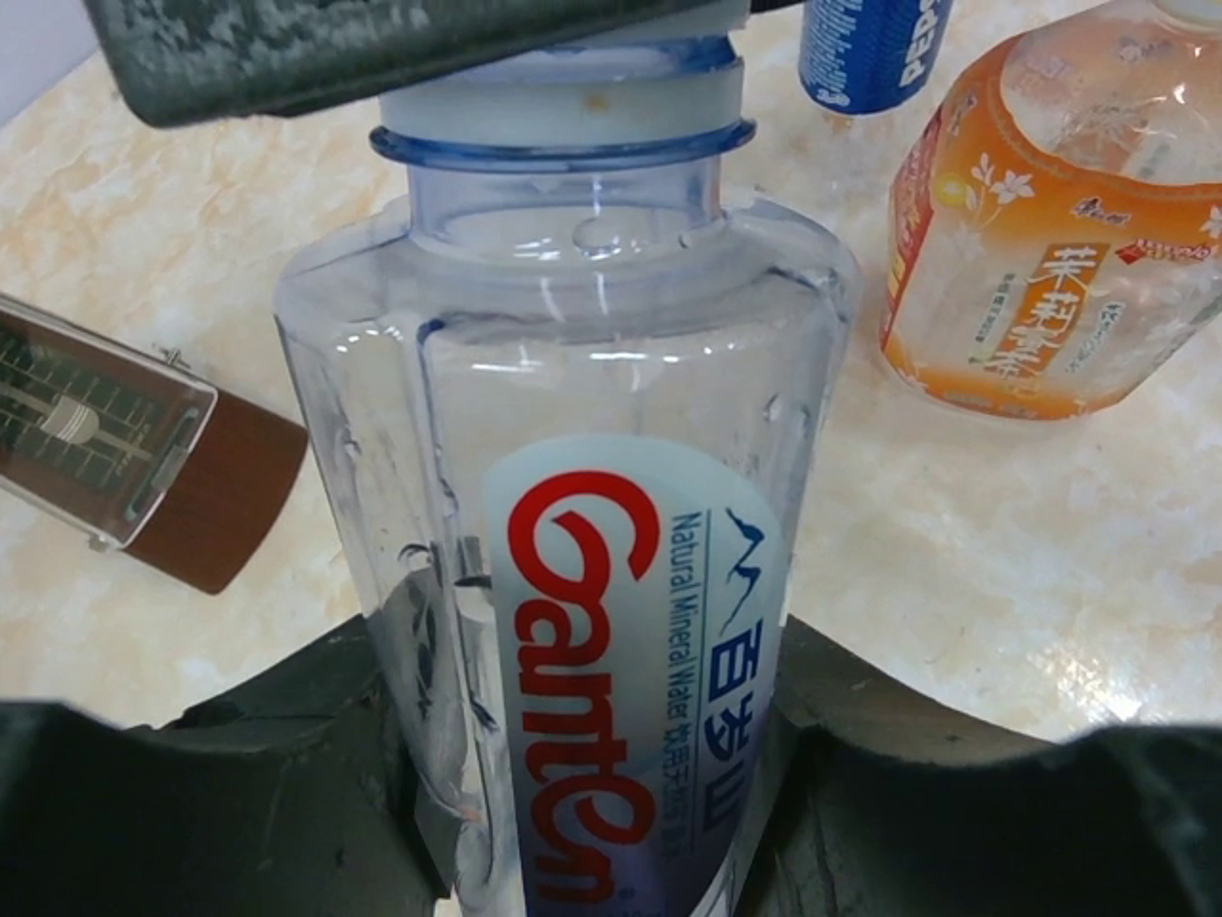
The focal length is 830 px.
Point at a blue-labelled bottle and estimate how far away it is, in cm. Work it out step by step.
Position in the image: (869, 39)
Endpoints: (799, 57), (934, 57)
Apparent span = 934 - 799 = 135 px
Actual span ≈ 5.2 cm
Distance from the camera = focal length * actual span / apparent span = 830 * 5.2 / 135 = 32.0 cm
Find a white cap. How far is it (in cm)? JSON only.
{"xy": [487, 113], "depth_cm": 6.4}
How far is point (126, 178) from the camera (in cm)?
49.6
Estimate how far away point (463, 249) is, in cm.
6.9
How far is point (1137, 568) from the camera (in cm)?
32.7
